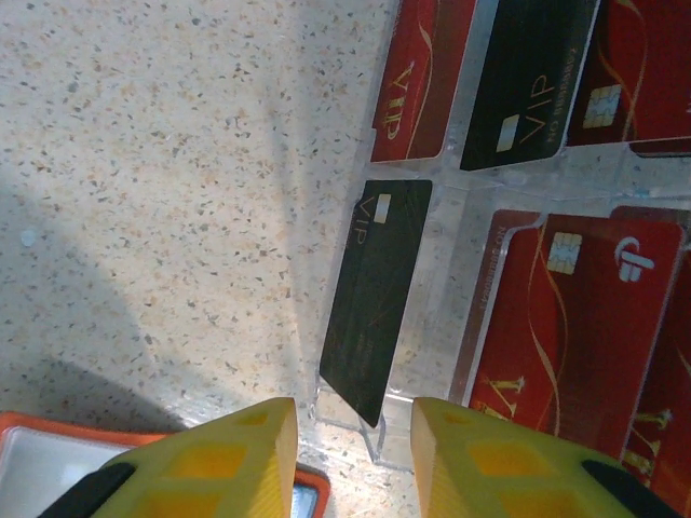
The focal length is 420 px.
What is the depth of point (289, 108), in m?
0.184
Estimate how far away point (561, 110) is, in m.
0.112
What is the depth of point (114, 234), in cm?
19.1
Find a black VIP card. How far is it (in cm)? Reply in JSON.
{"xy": [384, 236], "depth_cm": 15.5}
